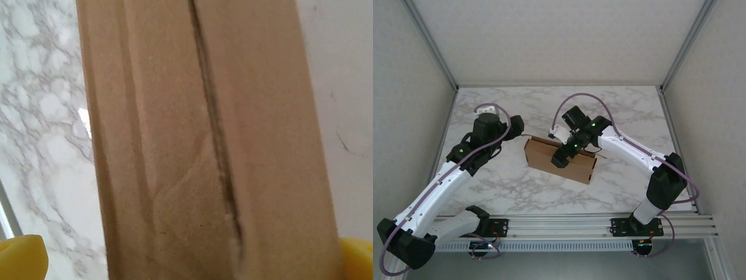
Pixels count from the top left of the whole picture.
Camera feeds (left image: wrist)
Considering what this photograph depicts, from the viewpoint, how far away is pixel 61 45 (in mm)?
278

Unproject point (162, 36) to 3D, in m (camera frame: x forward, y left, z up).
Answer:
(0.082, 0.007, 0.030)

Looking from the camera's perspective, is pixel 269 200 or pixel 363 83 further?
pixel 363 83

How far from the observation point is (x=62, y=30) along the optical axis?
27.8 centimetres

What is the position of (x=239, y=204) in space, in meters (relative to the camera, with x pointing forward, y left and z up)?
(0.072, -0.013, -0.016)

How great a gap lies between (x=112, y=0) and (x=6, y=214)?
271 mm

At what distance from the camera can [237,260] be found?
0.07 metres

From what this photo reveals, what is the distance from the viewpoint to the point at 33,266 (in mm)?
87

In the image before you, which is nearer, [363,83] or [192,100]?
[192,100]

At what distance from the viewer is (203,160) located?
0.247ft

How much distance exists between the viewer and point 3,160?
0.931ft

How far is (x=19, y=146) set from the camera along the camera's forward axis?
0.28m

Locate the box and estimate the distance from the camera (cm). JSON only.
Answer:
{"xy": [193, 145], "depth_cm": 7.6}

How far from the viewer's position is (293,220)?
0.08m

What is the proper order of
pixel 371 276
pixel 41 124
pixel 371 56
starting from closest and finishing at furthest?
pixel 371 276 → pixel 371 56 → pixel 41 124

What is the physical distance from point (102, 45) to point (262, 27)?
1.90 inches

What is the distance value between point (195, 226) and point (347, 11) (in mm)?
239

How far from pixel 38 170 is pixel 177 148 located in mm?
244
